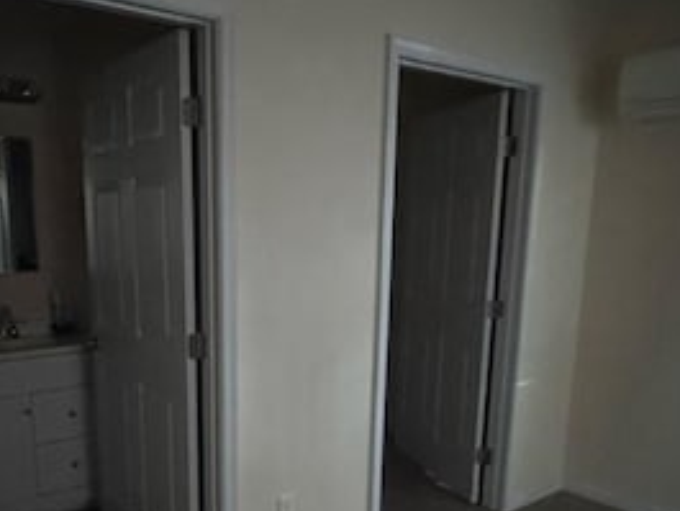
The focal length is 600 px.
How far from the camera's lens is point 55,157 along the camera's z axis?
3.00 meters

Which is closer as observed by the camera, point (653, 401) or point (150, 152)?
point (150, 152)

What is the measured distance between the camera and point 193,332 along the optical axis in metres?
1.94

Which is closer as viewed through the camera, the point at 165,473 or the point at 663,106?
the point at 165,473

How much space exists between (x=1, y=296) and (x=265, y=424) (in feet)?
5.56

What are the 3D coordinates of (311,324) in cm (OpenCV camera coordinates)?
(-12, 27, 217)

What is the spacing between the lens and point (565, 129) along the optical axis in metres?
3.15

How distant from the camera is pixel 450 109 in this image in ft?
10.9

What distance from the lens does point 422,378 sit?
11.5 ft

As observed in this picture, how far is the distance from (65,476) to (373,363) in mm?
1608

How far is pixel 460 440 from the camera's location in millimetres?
3204

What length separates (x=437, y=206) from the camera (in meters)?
3.37

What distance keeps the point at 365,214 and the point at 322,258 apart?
0.25 meters

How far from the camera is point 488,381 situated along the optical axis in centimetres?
309

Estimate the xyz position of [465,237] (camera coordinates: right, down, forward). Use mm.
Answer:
(578, -42, 3182)

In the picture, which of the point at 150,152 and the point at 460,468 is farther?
the point at 460,468

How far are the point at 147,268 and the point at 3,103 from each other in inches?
55.5

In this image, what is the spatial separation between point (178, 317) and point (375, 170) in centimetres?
91

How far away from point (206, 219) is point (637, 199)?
2.20m

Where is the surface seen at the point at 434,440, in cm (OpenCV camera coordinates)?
(50, 107, 338)

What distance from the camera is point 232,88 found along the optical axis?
191cm
